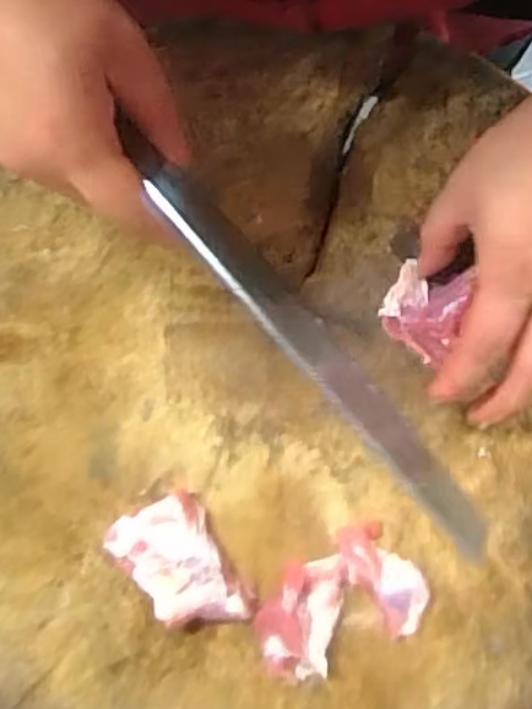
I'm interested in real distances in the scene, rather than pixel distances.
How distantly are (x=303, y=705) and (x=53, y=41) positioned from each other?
322mm

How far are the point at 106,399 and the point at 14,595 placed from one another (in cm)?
10.0

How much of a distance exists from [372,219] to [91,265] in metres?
0.153

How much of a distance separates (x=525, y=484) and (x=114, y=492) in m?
0.208

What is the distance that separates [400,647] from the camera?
0.410m

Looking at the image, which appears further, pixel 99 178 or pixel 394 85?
pixel 394 85

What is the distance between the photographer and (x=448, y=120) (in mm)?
412

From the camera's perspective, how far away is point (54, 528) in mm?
443

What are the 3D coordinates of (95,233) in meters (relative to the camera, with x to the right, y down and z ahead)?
(-0.092, -0.068, 0.446)

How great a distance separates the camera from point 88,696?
1.404 feet

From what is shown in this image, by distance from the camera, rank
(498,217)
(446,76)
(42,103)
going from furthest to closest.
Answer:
(446,76) > (498,217) > (42,103)

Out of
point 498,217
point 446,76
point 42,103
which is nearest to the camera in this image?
point 42,103

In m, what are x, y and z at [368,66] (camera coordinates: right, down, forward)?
(0.056, -0.159, 0.419)

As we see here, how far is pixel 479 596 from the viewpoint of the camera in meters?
0.406

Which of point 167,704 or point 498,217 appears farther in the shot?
point 167,704

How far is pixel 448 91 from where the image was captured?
1.347 feet

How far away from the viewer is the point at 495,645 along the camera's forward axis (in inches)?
15.78

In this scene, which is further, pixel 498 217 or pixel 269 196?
pixel 269 196

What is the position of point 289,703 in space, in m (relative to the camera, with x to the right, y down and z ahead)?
(0.014, 0.162, 0.419)

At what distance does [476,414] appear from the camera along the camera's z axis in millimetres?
385

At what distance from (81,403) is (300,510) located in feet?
0.416

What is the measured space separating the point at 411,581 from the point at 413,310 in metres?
0.130

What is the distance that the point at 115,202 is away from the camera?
31.7 centimetres
